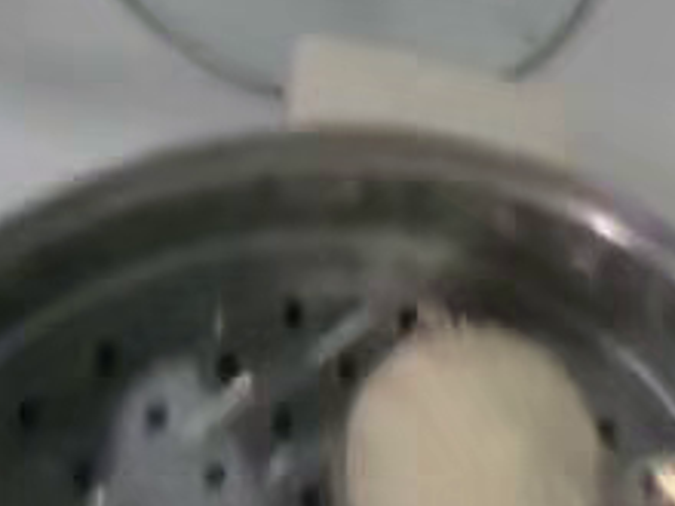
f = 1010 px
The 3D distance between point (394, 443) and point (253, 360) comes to 5.5 cm.
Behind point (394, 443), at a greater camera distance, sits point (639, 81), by 24.9 cm.
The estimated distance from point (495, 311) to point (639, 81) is 25.6 cm.
